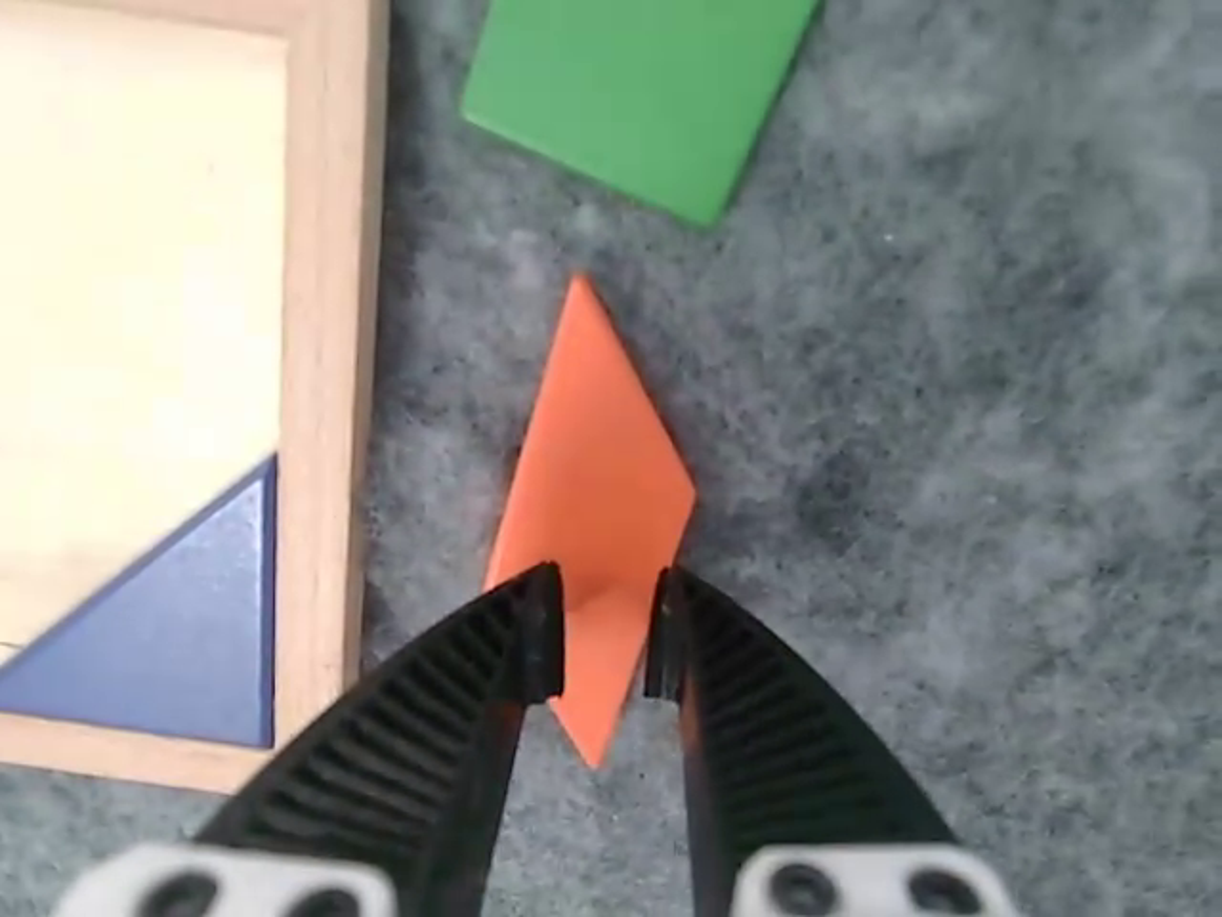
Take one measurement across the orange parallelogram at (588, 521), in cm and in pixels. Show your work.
Actual span ~ 2.7 cm
Opposite edges: (506, 497), (678, 548)
Span in the image = sqrt((678 - 506)**2 + (548 - 497)**2) = 179 px
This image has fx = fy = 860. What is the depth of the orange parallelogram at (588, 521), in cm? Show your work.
Depth = focal length * actual span / span in the image = 860 * 2.7 / 179 = 13.0 cm
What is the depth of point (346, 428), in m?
0.123
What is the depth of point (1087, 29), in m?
0.111
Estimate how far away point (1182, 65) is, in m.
0.112
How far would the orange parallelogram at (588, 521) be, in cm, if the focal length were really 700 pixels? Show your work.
Depth = focal length * actual span / span in the image = 700 * 2.7 / 179 = 10.6 cm
